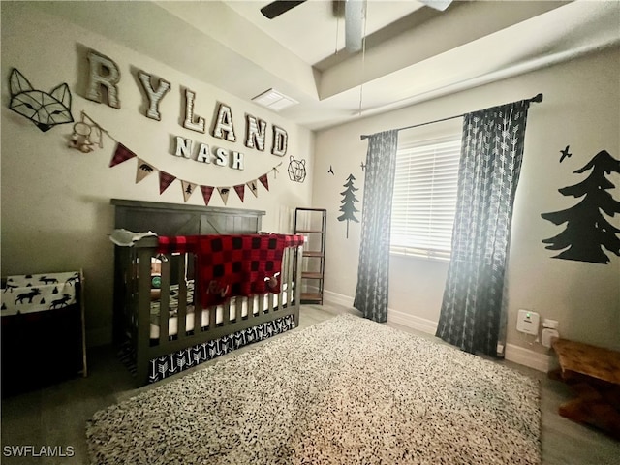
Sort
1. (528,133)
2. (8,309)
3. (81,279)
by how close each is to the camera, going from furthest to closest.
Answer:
(528,133) > (81,279) > (8,309)

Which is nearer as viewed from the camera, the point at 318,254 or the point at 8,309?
the point at 8,309

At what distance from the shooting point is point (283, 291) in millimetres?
2123

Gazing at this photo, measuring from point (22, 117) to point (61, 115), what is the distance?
18 cm

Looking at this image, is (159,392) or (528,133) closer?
(159,392)

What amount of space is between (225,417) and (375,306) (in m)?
1.81

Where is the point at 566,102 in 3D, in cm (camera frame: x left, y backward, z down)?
(-190, -168, -97)

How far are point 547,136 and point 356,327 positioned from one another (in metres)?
2.23

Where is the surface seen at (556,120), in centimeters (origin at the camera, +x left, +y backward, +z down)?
(-186, -171, -84)

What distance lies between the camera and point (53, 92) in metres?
1.54

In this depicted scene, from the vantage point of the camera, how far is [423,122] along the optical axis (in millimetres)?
2385

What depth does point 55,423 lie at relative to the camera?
1.08 m

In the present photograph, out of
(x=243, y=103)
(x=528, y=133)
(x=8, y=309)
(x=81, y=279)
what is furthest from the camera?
(x=243, y=103)

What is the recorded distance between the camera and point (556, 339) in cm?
164

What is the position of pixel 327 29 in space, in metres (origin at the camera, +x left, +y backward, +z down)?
(-0.15, -1.91, -1.71)

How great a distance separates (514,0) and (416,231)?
177 centimetres

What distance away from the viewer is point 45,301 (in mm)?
1295

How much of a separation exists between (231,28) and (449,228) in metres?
2.56

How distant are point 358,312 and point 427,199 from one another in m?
1.52

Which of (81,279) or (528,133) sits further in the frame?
(528,133)

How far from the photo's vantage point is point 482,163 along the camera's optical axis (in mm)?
1945

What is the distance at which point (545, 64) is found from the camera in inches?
68.2

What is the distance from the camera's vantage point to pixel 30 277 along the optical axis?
1.43 m
